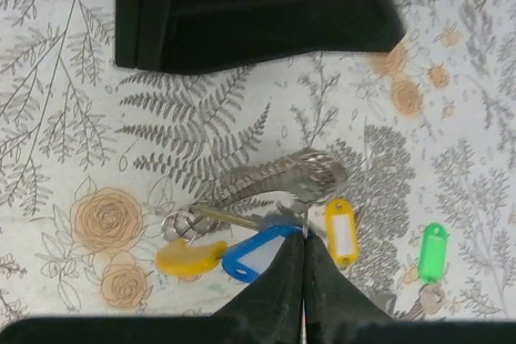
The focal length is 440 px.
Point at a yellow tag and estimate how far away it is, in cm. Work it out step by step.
Location: (341, 225)
Endpoints: (338, 199), (346, 266)
Size in the image = sqrt((346 - 338)^2 + (266 - 199)^2) = 67 px
Physical size ≈ 4.9 cm
Distance from the camera = focal length * physical size / size in the image = 440 * 4.9 / 67 = 32.2 cm
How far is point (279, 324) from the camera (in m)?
0.075
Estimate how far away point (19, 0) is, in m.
0.246
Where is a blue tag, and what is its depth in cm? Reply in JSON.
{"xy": [244, 261], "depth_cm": 29.6}
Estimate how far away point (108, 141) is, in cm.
26.2
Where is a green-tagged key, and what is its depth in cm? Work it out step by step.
Location: (432, 259)
Endpoints: (430, 281), (436, 223)
Size in the image = sqrt((436 - 430)^2 + (281 - 223)^2) = 58 px
Physical size ≈ 4.7 cm
Distance from the camera = focal length * physical size / size in the image = 440 * 4.7 / 58 = 35.7 cm
